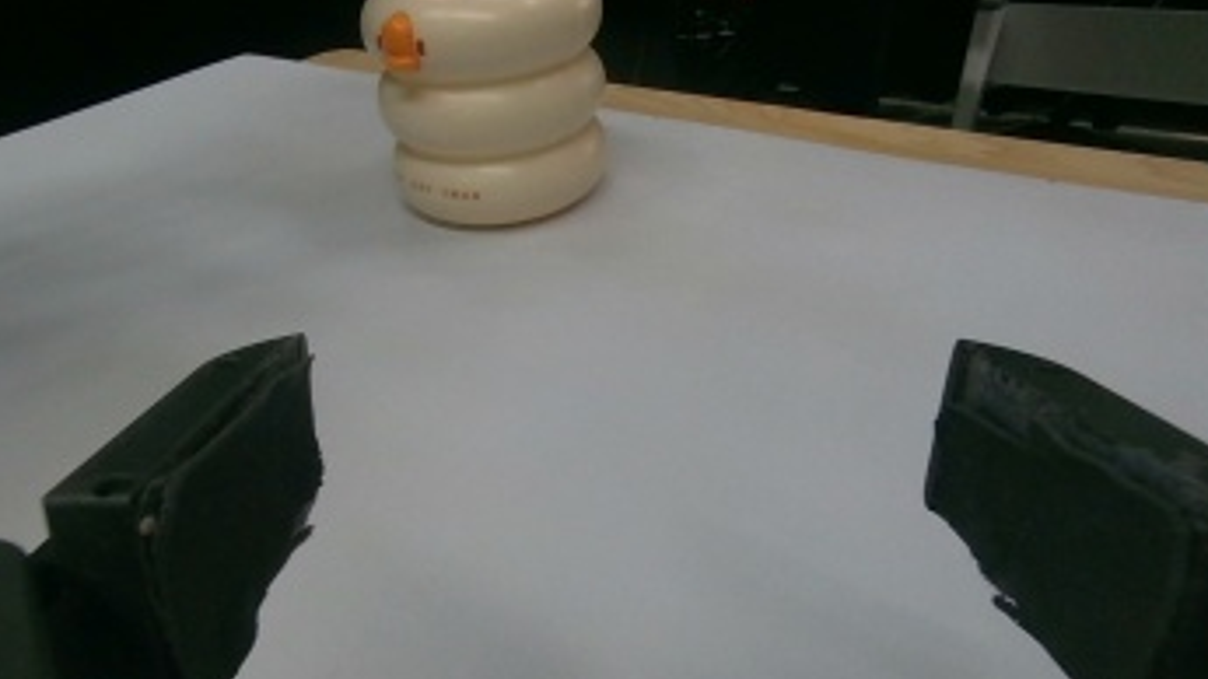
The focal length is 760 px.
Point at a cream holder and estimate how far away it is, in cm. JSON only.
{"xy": [481, 40], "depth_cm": 29.1}
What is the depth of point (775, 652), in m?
0.17
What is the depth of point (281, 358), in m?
0.09
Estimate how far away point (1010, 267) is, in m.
0.28
